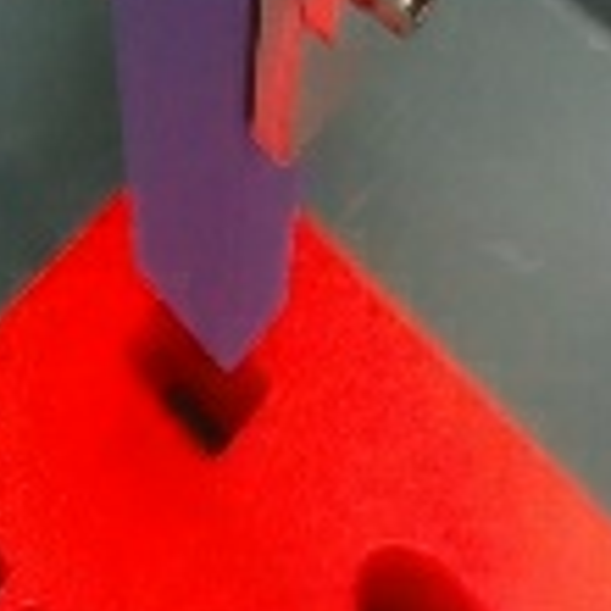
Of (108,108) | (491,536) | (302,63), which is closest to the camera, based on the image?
(302,63)

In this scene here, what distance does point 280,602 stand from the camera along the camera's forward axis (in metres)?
0.214

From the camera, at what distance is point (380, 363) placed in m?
0.241

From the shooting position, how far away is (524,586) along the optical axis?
224mm

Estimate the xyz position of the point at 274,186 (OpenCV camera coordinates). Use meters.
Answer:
(-0.006, -0.018, 0.170)

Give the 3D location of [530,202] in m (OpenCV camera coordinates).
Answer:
(0.081, -0.029, 0.331)

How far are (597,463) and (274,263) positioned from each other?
14.7cm

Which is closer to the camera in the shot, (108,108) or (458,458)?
(458,458)

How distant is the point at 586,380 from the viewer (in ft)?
1.003

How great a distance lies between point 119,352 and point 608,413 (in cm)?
16.4

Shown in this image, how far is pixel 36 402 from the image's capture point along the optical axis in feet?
0.731

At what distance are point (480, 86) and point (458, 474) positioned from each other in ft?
0.508

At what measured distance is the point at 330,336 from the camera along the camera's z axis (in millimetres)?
242

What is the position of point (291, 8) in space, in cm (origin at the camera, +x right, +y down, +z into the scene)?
(-0.2, -3.3, 12.5)

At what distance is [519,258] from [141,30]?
201 mm

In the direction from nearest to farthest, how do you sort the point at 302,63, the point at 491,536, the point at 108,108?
the point at 302,63 < the point at 491,536 < the point at 108,108

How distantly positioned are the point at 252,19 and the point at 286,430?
0.114 m

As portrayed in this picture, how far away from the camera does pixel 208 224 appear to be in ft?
0.572

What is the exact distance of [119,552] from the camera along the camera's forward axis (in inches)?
8.34

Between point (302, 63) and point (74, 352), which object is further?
point (74, 352)

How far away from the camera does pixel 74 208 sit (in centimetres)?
30.4
